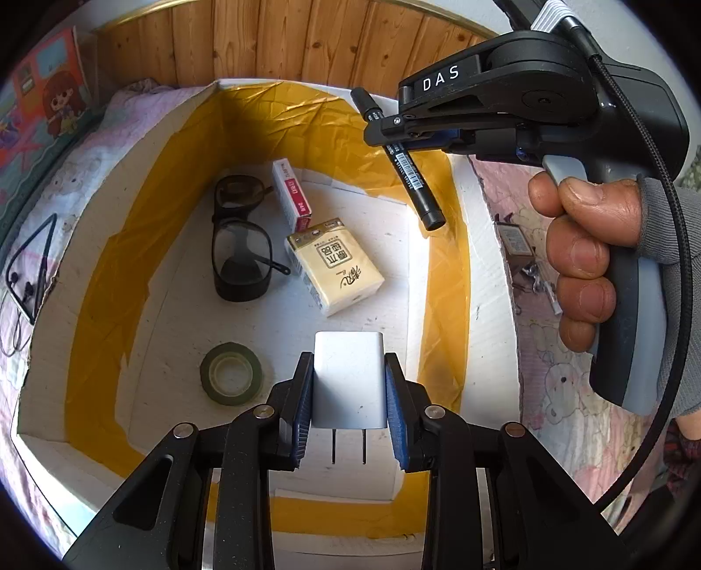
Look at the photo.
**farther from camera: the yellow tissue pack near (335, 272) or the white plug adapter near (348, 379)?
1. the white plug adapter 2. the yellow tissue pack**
2.

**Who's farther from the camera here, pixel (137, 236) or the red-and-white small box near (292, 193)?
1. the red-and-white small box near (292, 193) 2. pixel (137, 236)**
1.

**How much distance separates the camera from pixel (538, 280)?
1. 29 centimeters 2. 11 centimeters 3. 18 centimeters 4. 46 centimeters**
1.

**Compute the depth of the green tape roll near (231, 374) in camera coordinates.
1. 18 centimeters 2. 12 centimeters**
1.

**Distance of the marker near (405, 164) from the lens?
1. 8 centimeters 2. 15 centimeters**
2.

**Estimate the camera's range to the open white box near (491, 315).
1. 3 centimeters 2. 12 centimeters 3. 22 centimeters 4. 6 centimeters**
2.

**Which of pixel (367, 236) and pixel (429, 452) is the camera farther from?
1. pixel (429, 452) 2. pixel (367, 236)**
2.

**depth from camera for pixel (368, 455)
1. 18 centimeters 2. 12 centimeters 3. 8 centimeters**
1.

